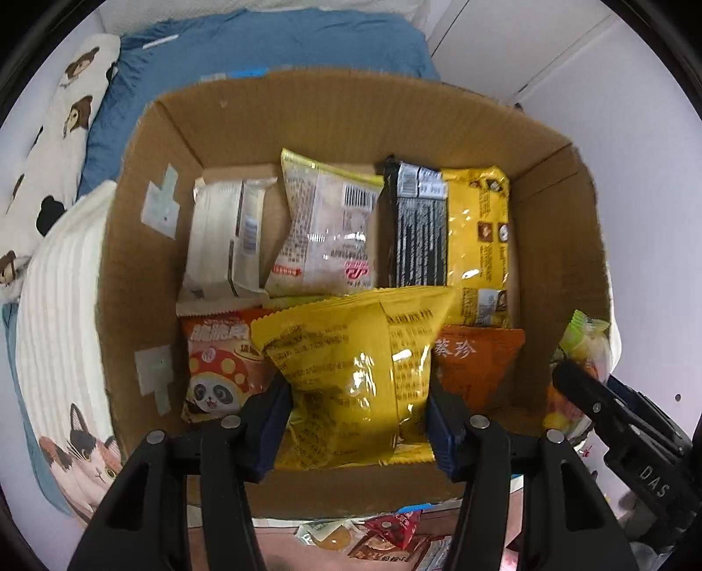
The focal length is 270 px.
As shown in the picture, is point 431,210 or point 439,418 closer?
point 439,418

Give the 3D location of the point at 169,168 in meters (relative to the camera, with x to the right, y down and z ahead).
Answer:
(-0.134, -0.096, 0.148)

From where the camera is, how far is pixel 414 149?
0.195 m

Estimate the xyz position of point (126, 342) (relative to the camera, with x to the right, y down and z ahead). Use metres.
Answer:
(-0.133, 0.025, 0.118)

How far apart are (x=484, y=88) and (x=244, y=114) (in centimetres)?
205.3

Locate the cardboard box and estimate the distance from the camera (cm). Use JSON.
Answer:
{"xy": [145, 246], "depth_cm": 13.8}

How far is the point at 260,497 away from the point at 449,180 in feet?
0.860

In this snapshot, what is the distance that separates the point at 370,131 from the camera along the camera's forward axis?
0.176 m

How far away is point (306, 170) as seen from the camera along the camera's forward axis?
0.183 meters

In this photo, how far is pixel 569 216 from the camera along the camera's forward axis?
17.0cm

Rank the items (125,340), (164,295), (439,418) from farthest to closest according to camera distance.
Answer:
(164,295), (125,340), (439,418)

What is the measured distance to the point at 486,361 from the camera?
0.180m

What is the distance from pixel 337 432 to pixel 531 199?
10.48 inches

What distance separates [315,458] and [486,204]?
0.210m

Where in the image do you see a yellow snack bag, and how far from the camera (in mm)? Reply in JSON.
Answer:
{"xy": [351, 374], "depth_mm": 94}

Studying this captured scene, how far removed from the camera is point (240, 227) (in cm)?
17.7

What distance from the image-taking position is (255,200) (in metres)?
0.188

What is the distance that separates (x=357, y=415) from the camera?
94 mm

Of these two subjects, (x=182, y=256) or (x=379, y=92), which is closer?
(x=379, y=92)
